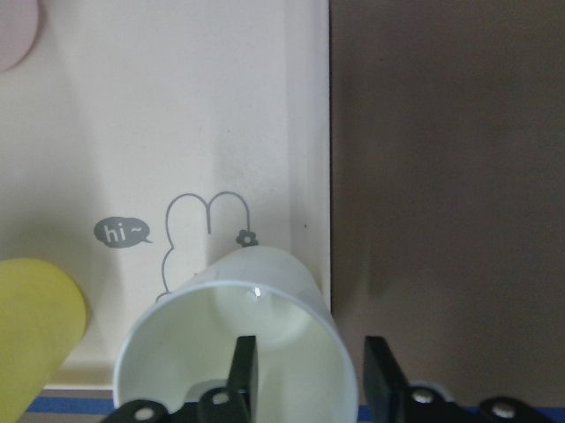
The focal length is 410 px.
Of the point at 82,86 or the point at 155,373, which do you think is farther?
the point at 82,86

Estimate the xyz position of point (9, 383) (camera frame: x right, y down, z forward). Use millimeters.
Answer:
(-98, 61, 145)

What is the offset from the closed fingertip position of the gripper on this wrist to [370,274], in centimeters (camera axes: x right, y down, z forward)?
(3.1, -2.7, 4.6)

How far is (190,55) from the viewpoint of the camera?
0.188 meters

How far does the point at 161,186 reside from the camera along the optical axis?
20.1cm

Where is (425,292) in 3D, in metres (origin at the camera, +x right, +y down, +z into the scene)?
(0.071, 0.040, 0.206)

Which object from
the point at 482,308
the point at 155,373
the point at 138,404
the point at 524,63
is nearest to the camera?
the point at 138,404

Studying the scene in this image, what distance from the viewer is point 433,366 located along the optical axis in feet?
0.700

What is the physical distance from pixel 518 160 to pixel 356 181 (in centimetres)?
7.6

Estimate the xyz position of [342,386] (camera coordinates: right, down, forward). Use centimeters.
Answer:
(1.9, 5.8, 13.6)

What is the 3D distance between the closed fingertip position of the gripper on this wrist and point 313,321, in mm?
46

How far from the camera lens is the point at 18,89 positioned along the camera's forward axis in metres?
0.195

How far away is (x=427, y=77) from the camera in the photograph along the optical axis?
0.187 meters

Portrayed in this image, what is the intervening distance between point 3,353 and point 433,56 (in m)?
0.210

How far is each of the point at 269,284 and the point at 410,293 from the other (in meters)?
0.109

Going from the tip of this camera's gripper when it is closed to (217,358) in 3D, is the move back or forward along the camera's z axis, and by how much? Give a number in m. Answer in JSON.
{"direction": "forward", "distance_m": 0.037}

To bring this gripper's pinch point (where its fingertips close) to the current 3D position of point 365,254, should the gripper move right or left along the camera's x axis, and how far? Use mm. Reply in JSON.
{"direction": "right", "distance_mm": 28}

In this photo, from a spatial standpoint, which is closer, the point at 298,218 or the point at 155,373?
the point at 155,373

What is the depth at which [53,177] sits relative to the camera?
20.2 centimetres

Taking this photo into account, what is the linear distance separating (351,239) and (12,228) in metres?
0.172

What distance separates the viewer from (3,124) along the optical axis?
198 mm

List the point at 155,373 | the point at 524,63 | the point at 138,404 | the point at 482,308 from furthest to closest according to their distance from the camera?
1. the point at 482,308
2. the point at 524,63
3. the point at 155,373
4. the point at 138,404

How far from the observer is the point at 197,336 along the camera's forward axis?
0.193m

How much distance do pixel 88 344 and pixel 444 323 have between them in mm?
187

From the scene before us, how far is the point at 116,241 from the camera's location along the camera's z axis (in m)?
0.207

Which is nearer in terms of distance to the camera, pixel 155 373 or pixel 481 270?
pixel 155 373

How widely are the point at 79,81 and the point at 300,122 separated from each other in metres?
0.107
